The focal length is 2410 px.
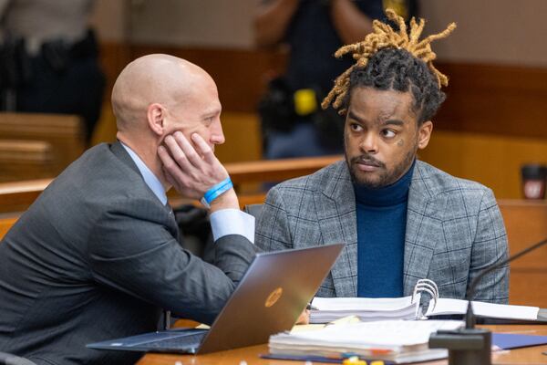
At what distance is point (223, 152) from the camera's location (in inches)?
713

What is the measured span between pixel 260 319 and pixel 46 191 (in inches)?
30.4

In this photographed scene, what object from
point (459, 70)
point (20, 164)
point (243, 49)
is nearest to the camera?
point (20, 164)

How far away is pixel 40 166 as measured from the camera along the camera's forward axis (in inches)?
465

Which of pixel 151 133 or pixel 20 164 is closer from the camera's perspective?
pixel 151 133

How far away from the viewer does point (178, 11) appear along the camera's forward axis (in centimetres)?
1887

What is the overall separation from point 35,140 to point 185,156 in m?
7.11

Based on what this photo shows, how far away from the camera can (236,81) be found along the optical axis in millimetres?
18000

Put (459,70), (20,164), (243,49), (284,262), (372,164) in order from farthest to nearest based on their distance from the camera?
(243,49), (459,70), (20,164), (372,164), (284,262)

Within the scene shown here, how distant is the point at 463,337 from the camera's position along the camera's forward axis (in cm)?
433

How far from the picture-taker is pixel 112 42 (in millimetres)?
19531

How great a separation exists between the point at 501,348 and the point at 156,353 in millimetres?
729

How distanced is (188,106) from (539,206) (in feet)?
11.2

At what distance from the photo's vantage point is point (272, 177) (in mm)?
9914

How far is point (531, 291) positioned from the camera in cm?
891

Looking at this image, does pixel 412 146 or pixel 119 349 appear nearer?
pixel 119 349

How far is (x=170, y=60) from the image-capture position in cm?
569

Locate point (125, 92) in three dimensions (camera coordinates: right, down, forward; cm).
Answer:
(-35, -21, 571)

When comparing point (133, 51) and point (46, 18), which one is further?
point (133, 51)

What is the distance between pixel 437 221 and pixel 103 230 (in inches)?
50.5

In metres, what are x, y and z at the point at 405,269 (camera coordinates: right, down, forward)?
(0.34, 0.22, 6.19)

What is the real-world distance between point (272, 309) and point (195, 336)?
24 cm

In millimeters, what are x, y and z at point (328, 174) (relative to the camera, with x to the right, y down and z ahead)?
(149, -21, 6527)
